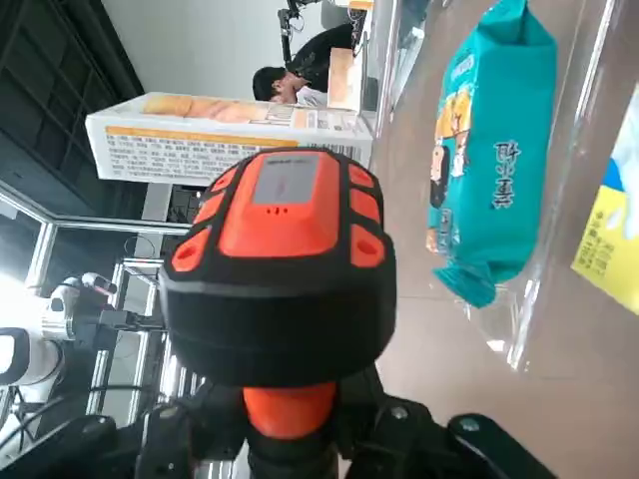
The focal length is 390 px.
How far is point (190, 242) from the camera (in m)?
0.091
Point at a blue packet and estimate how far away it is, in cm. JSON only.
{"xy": [497, 89], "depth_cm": 14.5}
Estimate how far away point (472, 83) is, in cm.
14.6
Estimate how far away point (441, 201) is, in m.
0.172
